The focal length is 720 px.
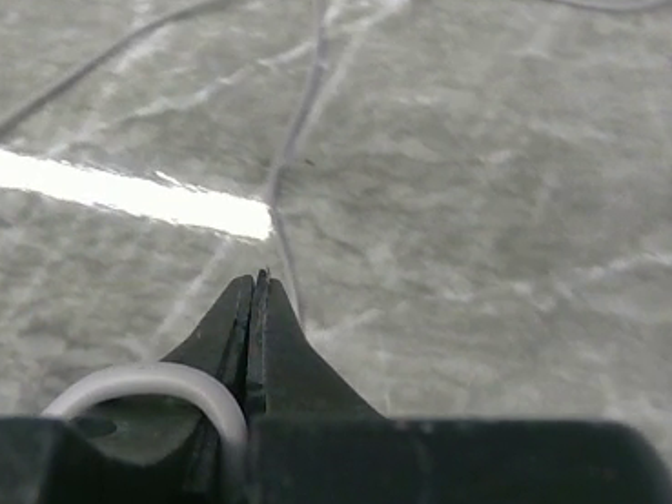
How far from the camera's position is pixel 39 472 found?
0.106ft

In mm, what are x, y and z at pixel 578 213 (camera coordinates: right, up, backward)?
(120, 20, -366)

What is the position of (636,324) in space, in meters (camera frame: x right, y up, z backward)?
(0.145, -0.035, -0.360)

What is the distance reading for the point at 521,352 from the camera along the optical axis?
362mm

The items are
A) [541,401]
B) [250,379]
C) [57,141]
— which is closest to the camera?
[250,379]

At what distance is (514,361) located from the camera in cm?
36.2

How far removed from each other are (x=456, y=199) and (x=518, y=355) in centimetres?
8.3

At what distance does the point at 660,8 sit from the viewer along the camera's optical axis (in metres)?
0.373

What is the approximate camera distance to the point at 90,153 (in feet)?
1.260

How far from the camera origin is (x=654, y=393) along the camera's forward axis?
35.7 centimetres

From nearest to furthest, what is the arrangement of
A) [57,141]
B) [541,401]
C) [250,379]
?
[250,379] < [541,401] < [57,141]

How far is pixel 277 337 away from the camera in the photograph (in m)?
0.108

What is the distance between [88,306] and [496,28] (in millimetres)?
262

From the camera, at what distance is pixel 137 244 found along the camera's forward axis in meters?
0.378

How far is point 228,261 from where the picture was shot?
0.374 meters

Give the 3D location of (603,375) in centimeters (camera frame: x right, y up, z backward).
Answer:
(12.8, -5.9, -35.9)

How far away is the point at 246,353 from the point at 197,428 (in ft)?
0.089

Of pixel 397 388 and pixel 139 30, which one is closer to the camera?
pixel 397 388

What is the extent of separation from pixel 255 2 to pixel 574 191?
0.644 feet

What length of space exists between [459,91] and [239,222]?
0.134 m

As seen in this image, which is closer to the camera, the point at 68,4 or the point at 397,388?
the point at 397,388

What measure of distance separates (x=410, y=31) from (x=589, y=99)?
0.098 meters
